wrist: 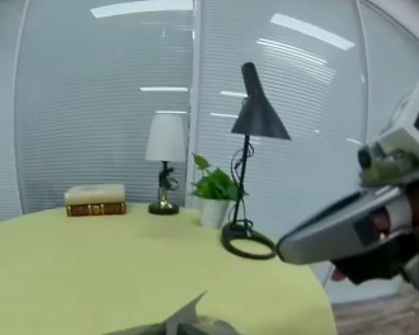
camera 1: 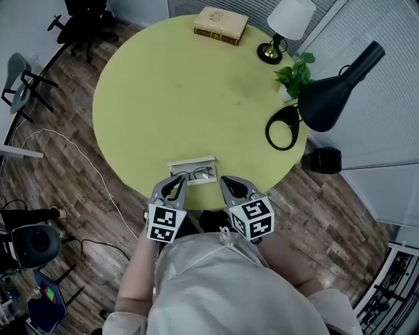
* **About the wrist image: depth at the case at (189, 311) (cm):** 17
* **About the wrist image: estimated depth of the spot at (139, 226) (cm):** 55
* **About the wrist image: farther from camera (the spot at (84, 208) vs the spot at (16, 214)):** spot at (16, 214)
